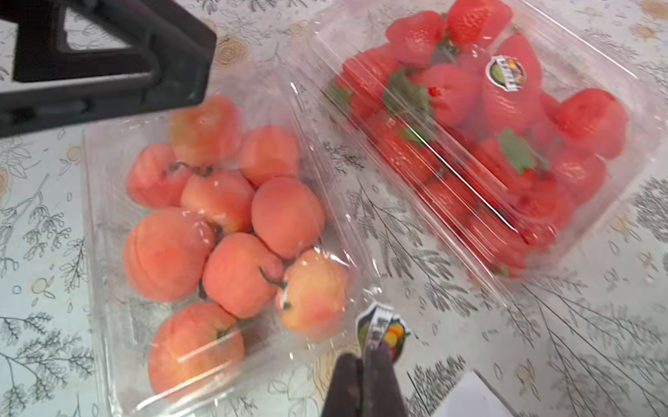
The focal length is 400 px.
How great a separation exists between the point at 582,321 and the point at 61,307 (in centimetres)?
32.3

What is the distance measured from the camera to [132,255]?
21.8 cm

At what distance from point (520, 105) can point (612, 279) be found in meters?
0.121

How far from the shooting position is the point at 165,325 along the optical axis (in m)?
0.217

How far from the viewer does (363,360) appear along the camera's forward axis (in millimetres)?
95

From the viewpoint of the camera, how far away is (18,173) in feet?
1.033

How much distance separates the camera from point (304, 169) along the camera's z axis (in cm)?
29.8

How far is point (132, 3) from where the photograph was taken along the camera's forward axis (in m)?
0.097

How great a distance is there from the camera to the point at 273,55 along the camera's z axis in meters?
0.351

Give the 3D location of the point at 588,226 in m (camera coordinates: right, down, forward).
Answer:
(0.176, 0.011, 0.269)

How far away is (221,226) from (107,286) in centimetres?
9.3

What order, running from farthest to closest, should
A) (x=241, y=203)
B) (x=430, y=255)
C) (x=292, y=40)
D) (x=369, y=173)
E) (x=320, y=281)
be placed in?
(x=292, y=40) → (x=369, y=173) → (x=430, y=255) → (x=241, y=203) → (x=320, y=281)

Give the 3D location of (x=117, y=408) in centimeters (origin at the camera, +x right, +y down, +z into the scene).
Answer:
(-11.9, 10.1, 24.8)

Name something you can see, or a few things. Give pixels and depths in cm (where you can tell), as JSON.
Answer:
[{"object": "small round sticker", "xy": [381, 334]}, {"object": "orange-pink box", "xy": [222, 246], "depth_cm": 23.2}, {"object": "strawberry box", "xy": [482, 121], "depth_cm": 23.0}]

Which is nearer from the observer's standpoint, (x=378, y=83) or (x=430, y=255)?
(x=378, y=83)

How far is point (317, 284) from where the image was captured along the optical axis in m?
0.223

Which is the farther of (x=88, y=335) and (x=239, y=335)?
(x=88, y=335)

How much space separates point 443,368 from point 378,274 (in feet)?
0.206
